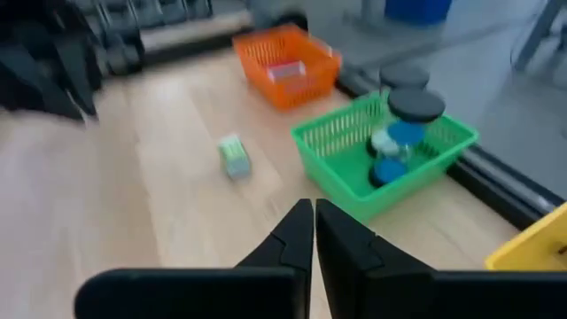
Question: For this image, determine the depth of the spot at pixel column 379, row 195. In m, please. Digits only.
Answer: 0.233

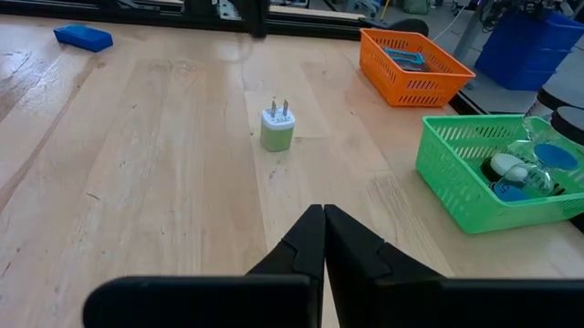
Question: For this image, determine the depth of the spot at pixel column 63, row 251. In m, please. Digits only.
Answer: 0.199

